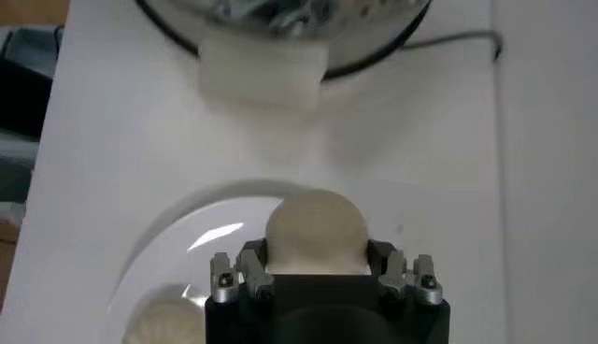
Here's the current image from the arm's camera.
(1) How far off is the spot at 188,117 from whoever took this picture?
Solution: 392 mm
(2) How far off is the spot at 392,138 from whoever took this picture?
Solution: 419 mm
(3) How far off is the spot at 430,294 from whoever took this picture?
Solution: 146 mm
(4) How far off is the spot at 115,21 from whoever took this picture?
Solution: 402 mm
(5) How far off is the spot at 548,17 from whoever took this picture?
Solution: 377 mm
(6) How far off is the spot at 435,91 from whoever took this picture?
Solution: 438 mm
